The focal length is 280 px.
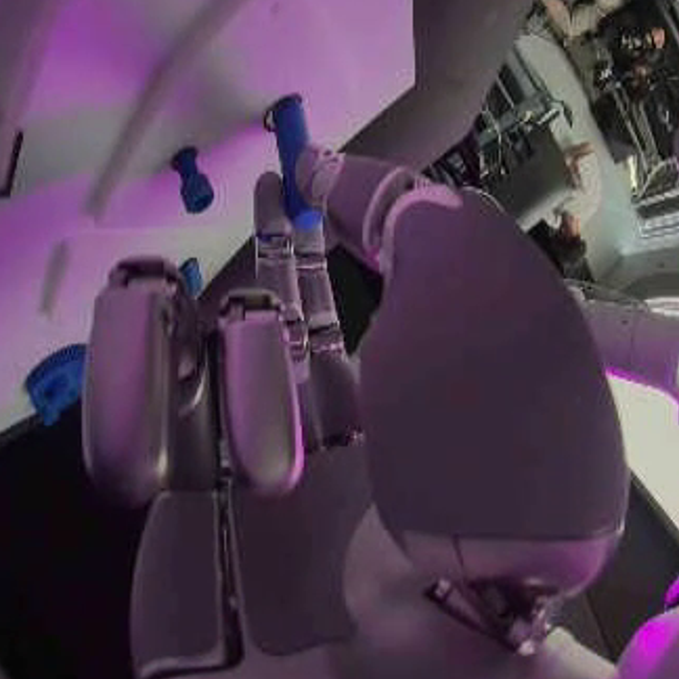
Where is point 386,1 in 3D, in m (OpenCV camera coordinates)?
(0.018, -0.123, 0.089)

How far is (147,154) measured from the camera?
8.4 centimetres

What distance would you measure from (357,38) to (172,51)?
8.6 centimetres

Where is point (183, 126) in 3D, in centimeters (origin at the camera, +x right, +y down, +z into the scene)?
(-6.2, -6.1, 8.6)

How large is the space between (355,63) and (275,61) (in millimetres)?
55

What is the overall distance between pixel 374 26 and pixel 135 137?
114 mm

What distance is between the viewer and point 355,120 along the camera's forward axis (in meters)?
0.180

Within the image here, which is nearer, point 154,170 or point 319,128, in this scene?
point 154,170

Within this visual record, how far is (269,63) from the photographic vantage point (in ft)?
0.280

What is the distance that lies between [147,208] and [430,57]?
0.209 m

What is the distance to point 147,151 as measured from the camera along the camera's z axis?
0.084 m

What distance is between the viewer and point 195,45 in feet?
0.204

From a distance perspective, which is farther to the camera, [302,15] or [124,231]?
[124,231]

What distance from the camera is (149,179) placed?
97 mm

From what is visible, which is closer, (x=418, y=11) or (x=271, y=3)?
(x=271, y=3)

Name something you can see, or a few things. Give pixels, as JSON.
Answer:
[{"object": "blue peg", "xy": [292, 158]}]

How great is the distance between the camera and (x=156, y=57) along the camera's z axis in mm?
59

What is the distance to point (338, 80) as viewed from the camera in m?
0.123
